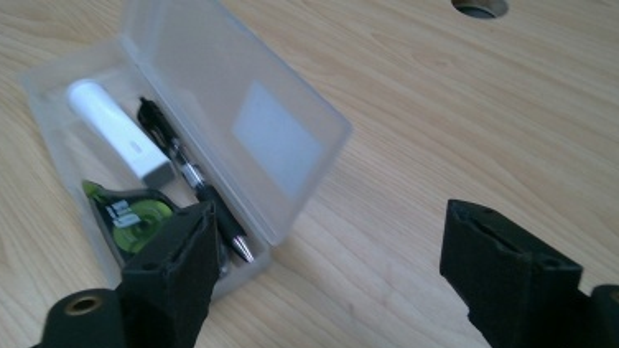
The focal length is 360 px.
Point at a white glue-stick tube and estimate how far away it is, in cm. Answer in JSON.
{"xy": [94, 106], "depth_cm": 22.4}
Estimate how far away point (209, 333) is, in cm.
17.1
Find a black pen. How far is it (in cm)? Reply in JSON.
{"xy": [155, 124], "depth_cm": 23.0}
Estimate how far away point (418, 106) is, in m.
0.25
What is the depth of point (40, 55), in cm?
28.2
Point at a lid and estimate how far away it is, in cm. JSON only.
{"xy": [280, 162], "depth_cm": 21.9}
